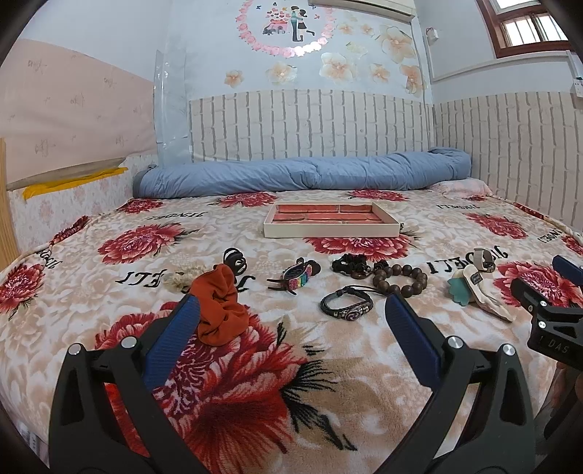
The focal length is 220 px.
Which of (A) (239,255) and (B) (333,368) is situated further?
(A) (239,255)

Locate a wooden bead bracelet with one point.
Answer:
[400,278]

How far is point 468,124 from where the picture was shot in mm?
1009

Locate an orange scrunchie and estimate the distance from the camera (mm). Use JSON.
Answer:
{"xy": [220, 306], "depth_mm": 226}

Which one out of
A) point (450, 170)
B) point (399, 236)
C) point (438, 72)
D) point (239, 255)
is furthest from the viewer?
point (438, 72)

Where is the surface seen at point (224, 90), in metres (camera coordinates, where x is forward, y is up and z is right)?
(1.263, 0.959, -0.454)

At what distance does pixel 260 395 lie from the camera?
156 mm

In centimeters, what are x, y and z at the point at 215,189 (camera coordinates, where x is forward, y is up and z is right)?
(105.1, 20.9, -37.1)

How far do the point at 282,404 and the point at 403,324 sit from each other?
0.132m

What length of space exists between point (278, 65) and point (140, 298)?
1560 mm

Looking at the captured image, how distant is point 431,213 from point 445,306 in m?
0.543

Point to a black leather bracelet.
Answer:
(346, 305)

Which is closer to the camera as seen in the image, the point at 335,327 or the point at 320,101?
the point at 335,327

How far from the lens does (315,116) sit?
53.91 inches

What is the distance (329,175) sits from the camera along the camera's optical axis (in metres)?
1.080

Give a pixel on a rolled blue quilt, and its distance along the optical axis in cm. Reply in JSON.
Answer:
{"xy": [302, 173], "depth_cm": 107.4}

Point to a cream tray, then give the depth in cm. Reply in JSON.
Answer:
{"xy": [270, 227], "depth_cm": 52.0}

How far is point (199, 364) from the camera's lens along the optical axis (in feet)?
0.613

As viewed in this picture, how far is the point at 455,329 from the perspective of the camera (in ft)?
0.659

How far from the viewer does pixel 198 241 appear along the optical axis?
513 mm

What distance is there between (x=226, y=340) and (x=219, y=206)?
717 mm

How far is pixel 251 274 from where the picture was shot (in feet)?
1.250
